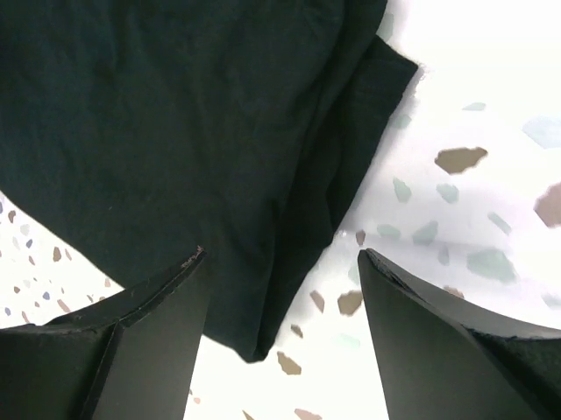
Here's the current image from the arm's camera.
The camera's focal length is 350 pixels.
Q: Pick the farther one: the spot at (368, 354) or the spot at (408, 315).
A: spot at (368, 354)
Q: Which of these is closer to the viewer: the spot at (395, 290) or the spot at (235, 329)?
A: spot at (395, 290)
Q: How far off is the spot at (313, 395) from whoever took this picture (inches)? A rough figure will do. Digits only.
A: 9
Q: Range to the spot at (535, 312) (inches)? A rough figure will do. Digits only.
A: 6
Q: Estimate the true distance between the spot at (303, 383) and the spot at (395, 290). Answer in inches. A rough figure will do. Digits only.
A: 6
